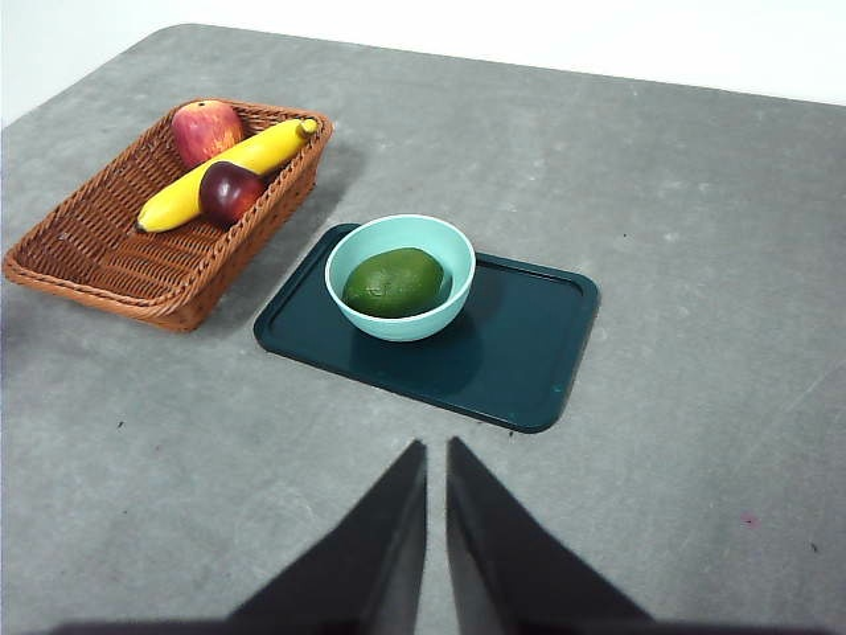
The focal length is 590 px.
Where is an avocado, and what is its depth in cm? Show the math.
Pixel: (394, 283)
Edges: (346, 282), (440, 282)
Span in the image = 440 - 346 = 94 px
Real span ≈ 7.5 cm
Distance from the camera = focal length · real span / span in the image = 590 · 7.5 / 94 = 47.1 cm
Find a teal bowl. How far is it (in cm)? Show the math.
Pixel: (430, 234)
Edges: (325, 277), (472, 277)
Span in the image = 472 - 325 = 147 px
Real span ≈ 11.5 cm
Distance from the camera = focal length · real span / span in the image = 590 · 11.5 / 147 = 46.2 cm
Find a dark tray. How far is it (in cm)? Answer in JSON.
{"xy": [500, 367], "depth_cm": 47.0}
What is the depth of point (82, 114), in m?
0.801
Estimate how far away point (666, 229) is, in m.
0.563
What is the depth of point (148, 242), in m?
0.598
